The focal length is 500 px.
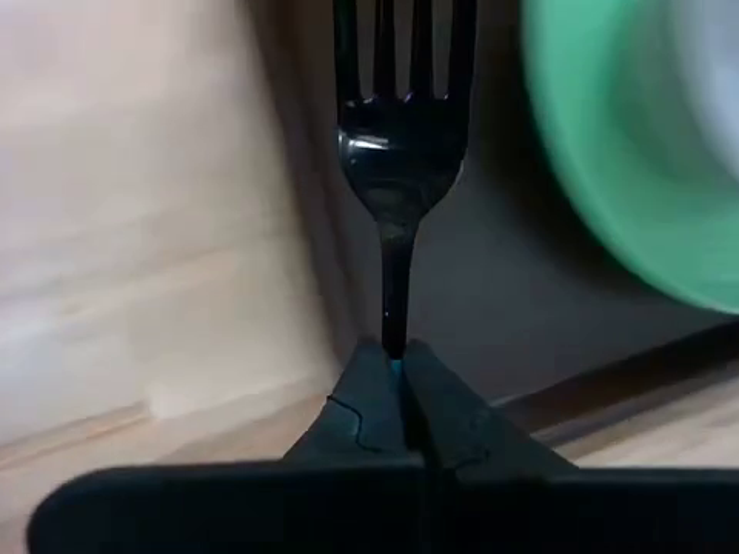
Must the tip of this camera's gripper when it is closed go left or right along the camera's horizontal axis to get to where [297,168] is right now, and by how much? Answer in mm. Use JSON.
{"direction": "left", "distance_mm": 38}

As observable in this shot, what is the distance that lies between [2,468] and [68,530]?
228mm

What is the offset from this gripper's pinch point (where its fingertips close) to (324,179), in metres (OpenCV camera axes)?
(-0.028, -0.063, 0.109)

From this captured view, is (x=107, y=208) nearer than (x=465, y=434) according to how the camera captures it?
No

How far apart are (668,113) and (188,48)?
20.5 centimetres

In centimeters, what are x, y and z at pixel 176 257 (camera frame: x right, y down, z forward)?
(-8.4, -0.8, 21.6)

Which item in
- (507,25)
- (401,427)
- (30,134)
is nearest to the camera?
(401,427)

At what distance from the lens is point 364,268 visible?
231 millimetres

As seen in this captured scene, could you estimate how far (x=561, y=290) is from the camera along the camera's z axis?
0.255 meters

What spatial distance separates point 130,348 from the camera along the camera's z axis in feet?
0.707

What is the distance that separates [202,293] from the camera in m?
0.220

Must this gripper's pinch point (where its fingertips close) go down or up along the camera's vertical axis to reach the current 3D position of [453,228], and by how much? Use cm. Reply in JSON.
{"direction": "up", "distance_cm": 4.3}

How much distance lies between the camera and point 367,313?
0.233 meters

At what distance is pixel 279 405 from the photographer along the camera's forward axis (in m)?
0.232

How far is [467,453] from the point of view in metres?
0.062

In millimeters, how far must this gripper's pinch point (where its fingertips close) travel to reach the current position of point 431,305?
133

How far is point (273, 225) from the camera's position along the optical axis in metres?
0.223

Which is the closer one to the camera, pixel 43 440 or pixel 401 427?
pixel 401 427

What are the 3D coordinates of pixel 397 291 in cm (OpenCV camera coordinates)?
(0.6, 0.3, 10.6)

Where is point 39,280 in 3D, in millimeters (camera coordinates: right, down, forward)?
(-138, 2, 204)

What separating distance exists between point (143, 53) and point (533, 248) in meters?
0.197

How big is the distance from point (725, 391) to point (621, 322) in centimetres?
9.1

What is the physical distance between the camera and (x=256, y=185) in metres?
0.220

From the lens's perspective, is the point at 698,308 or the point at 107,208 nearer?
the point at 107,208

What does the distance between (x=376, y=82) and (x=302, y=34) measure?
0.439 ft

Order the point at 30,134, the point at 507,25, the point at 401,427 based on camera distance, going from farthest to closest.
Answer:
1. the point at 507,25
2. the point at 30,134
3. the point at 401,427
